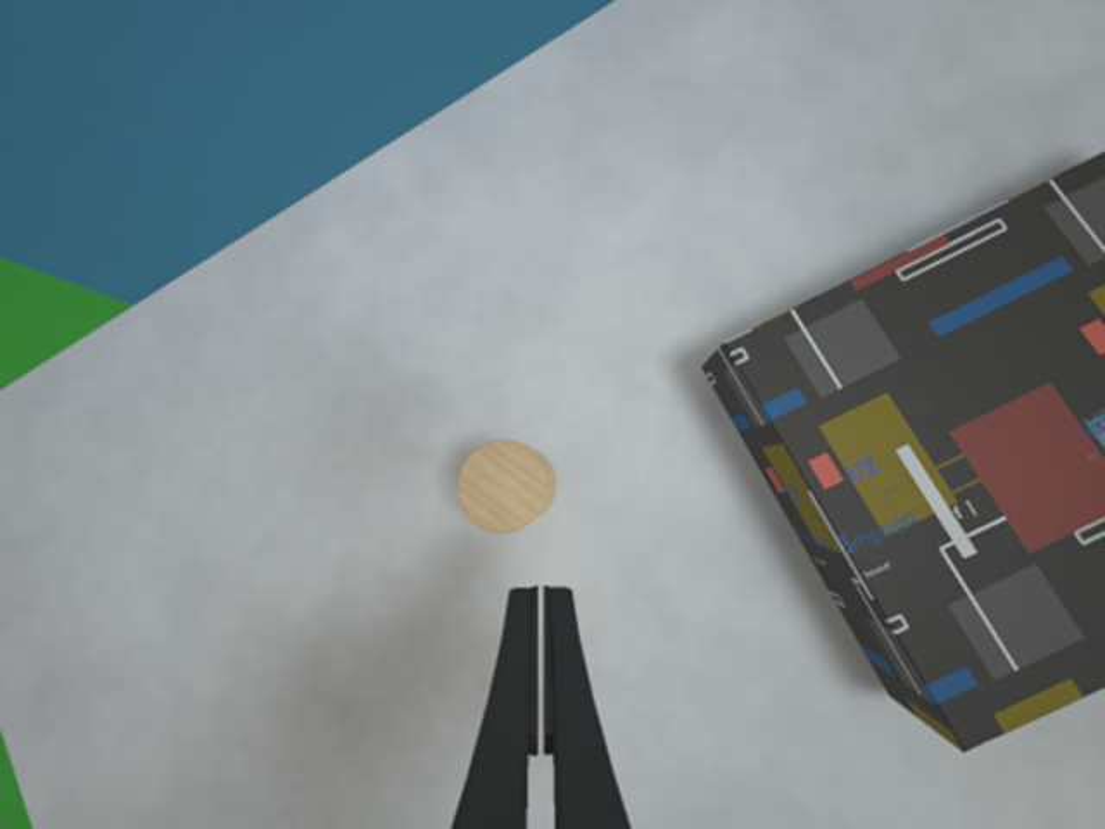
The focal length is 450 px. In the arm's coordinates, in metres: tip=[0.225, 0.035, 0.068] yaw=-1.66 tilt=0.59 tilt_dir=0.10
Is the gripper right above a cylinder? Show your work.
Cylinder: at (506, 486)
Where the gripper would land: (564, 547)
Error right in the image: about -0.020 m
Error up in the image: about 0.031 m
Image right, in the arm's axes = (cos(yaw), sin(yaw)) = (cos(-1.66), sin(-1.66)) = (-0.089, -0.996)
Image up, in the arm's axes = (-sin(yaw), cos(yaw)) = (0.996, -0.089)
Move = error right * image right + error up * image up = -0.020 * (-0.089, -0.996) + 0.031 * (0.996, -0.089) = (0.033, 0.017) m
Goal = tip + move = (0.225, 0.035) + (0.033, 0.017) = (0.258, 0.052) m
Length of the move = sqrt(0.033^2 + 0.017^2) = 0.037 m
Lined up (within 0.02 m)? 0.037 >= 0.02, so no
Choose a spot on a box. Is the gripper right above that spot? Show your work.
Box: at (952, 456)
Where the gripper would land: (564, 547)
Error right in the image: about 0.150 m
Error up in the image: about 0.041 m
Image right, in the arm's axes = (cos(yaw), sin(yaw)) = (cos(-1.66), sin(-1.66)) = (-0.089, -0.996)
Image up, in the arm's axes = (-sin(yaw), cos(yaw)) = (0.996, -0.089)
Move = error right * image right + error up * image up = 0.150 * (-0.089, -0.996) + 0.041 * (0.996, -0.089) = (0.027, -0.153) m
Goal = tip + move = (0.225, 0.035) + (0.027, -0.153) = (0.252, -0.118) m
Length of the move = sqrt(0.027^2 + (-0.153)^2) = 0.155 m
Lined up (within 0.02 m)? 0.155 >= 0.02, so no
